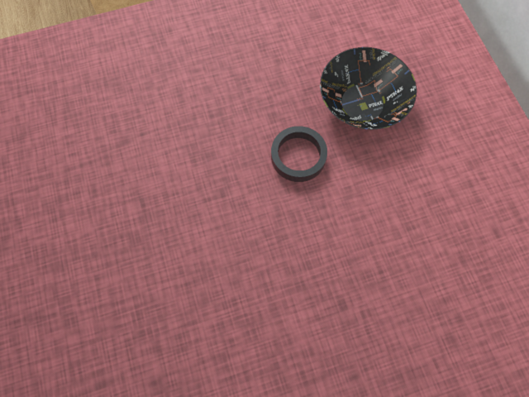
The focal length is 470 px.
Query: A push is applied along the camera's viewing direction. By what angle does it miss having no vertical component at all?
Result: roughly 70°
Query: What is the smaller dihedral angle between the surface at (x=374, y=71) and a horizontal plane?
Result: roughly 48°
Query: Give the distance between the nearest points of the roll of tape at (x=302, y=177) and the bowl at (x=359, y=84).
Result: roughly 4.3 centimetres
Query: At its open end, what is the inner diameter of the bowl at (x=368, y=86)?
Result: roughly 16.9 centimetres
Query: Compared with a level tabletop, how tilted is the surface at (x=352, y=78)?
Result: roughly 48°
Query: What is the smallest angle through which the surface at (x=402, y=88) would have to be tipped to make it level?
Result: roughly 50°
